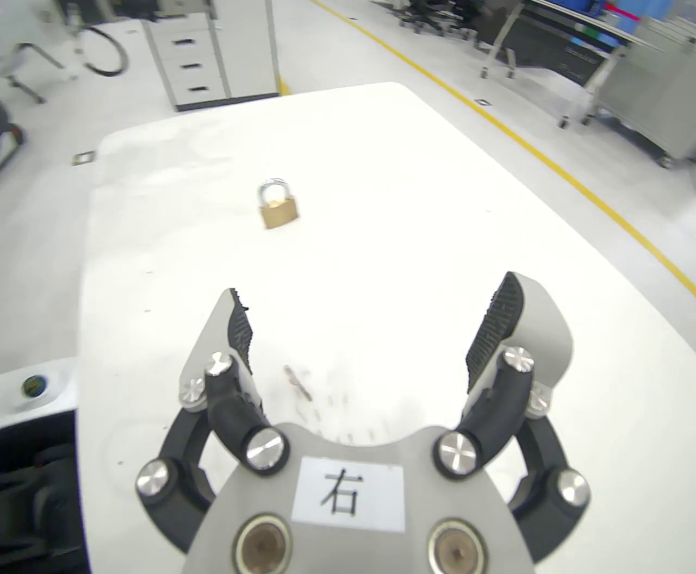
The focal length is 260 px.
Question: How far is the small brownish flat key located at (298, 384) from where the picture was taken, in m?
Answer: It's roughly 0.221 m from the lens.

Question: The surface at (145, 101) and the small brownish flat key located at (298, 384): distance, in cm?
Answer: Around 267.0 cm.

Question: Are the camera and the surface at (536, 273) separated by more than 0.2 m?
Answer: yes

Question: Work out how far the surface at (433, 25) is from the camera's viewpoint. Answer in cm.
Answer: About 337.5 cm.

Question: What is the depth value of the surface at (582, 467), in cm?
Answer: Estimated at 19.1 cm.

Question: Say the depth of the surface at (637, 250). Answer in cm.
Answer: 132.0 cm or so.

